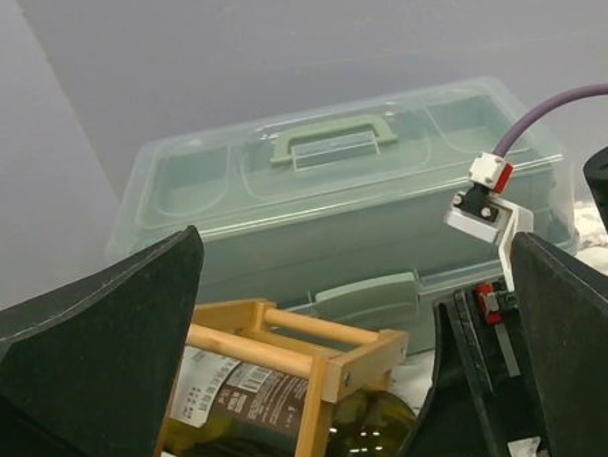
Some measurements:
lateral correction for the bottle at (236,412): Left 73 mm
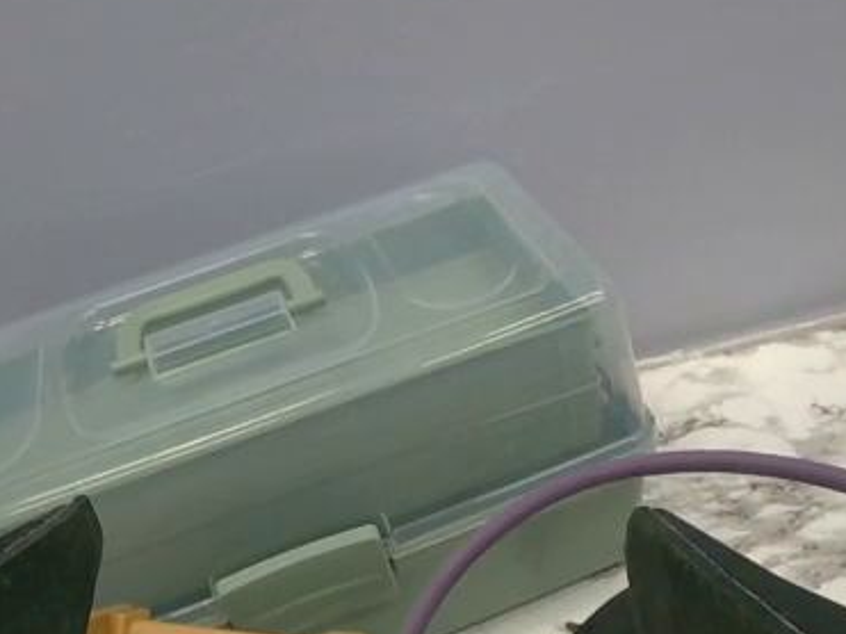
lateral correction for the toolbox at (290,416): Left 47 mm
